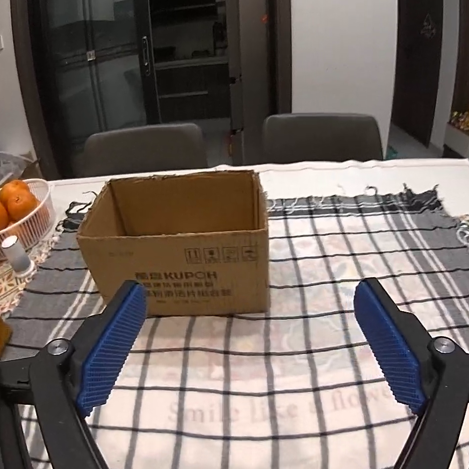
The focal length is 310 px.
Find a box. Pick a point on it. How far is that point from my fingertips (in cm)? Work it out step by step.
Where the fingertips would meet: pixel (251, 284), depth ≈ 12.9 cm
Box: pixel (179, 249), depth ≈ 33.6 cm
Forward = object depth - fingertip depth = 33.6 - 12.9 = 20.7 cm
Right of the fingertips ≈ -7.9 cm
Down from the fingertips ≈ 2.0 cm
Total distance = sqrt(forward^2 + right^2 + down^2) = sqrt(20.7^2 + (-7.9)^2 + 2.0^2) = 22.2 cm
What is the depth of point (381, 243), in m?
0.519
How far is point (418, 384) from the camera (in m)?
0.060
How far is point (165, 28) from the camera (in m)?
3.216
